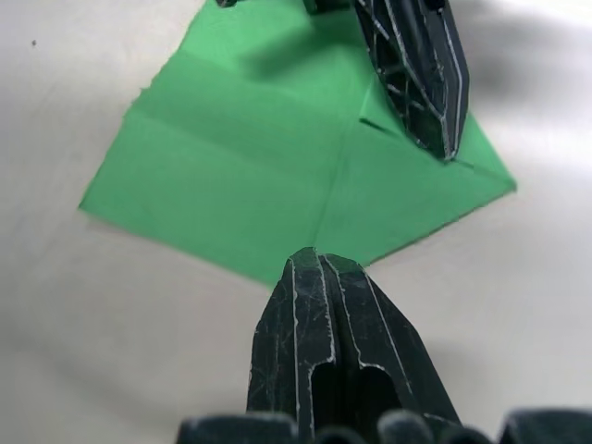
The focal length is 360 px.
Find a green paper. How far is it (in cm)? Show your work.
Location: (243, 162)
Edge pixels: (155, 79), (441, 225)
Size in pixels = sqrt((441 - 155)^2 + (225 - 79)^2) = 321 px
Actual size ≈ 12.7 cm
Depth = focal length * actual size / size in pixels = 360 * 12.7 / 321 = 14.2 cm
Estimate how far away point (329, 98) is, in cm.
15.2
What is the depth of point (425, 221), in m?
0.14
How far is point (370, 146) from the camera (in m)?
0.15
